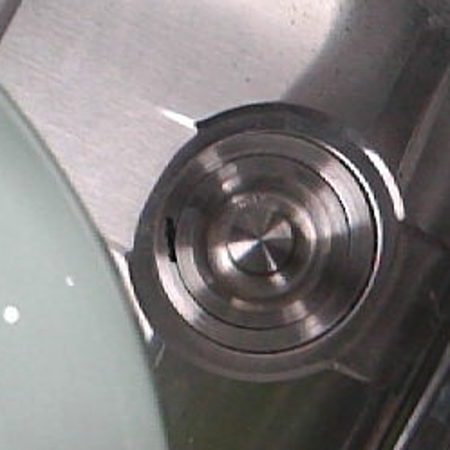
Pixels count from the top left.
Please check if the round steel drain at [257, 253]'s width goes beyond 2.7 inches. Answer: yes
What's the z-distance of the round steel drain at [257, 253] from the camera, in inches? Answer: 16.7 inches
